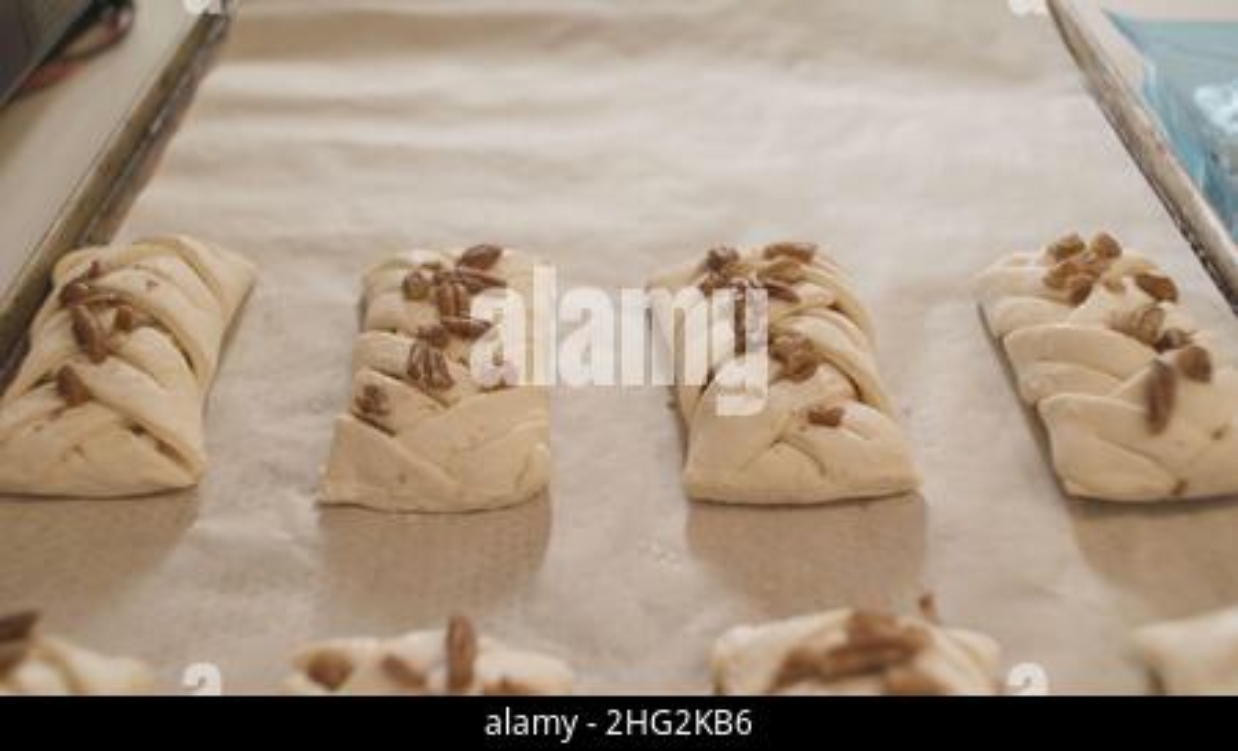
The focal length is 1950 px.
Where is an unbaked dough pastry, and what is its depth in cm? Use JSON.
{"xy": [854, 658], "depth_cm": 45.9}
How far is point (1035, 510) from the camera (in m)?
0.54
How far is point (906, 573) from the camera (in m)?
0.52
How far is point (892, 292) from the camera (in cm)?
63.1
